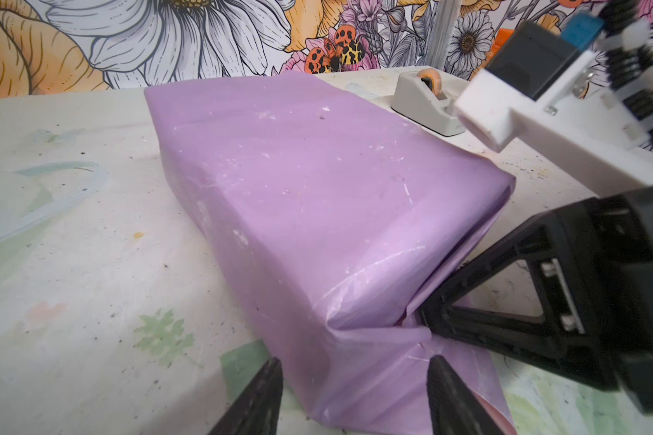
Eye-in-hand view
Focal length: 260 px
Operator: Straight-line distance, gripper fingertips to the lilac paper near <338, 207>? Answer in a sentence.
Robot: The Euclidean distance from the gripper fingertips to the lilac paper near <338, 207> is 59 mm.
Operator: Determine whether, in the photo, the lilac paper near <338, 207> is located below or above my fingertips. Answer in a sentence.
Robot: The lilac paper near <338, 207> appears above the fingertips in the photo.
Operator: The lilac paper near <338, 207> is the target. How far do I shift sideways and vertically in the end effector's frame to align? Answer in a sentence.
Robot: Aligning the claw with the lilac paper near <338, 207> in the gripper's frame takes 6 mm to the left and 45 mm up.
